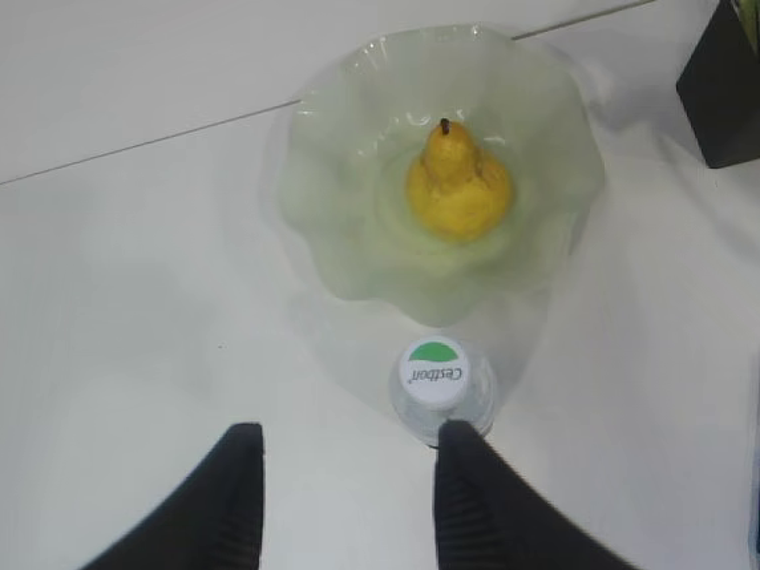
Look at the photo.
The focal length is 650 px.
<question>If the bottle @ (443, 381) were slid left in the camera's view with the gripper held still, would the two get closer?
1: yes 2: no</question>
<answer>1: yes</answer>
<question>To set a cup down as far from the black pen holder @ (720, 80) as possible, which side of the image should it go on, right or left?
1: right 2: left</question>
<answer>2: left</answer>
